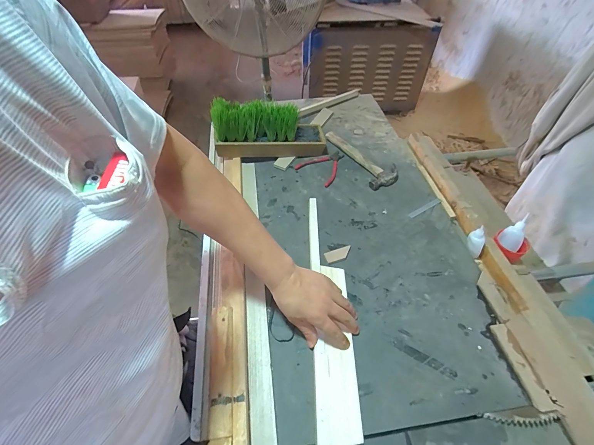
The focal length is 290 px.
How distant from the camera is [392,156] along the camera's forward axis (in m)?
0.86

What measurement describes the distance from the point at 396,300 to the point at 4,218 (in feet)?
1.86

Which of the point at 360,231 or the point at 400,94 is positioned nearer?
the point at 360,231

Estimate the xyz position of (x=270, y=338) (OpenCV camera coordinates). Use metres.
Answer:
(-0.047, 0.210, 0.530)

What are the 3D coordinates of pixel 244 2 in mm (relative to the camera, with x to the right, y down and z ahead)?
(-197, -832, 1103)

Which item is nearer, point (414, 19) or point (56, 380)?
point (56, 380)

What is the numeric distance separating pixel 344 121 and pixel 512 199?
105.0cm

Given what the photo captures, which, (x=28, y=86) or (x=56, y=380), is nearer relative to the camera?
(x=28, y=86)

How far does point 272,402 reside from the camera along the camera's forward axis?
460 mm

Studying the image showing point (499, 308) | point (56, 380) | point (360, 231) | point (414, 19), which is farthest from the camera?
point (414, 19)

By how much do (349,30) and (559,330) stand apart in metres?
2.23

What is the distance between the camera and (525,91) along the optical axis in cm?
211.6

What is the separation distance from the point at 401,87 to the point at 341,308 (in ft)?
8.08

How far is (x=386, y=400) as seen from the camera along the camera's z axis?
469 millimetres

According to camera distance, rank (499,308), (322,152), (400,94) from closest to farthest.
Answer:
(499,308), (322,152), (400,94)

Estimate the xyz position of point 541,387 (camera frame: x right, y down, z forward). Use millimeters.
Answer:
(389, 263, 467)

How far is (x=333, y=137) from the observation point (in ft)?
2.91

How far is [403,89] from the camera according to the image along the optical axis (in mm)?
2462

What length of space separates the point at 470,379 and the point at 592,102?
1.04 meters

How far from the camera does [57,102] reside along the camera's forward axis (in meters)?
0.21

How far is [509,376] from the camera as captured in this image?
489 mm

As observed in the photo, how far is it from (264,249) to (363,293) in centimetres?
24.9

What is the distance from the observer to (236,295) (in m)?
0.54
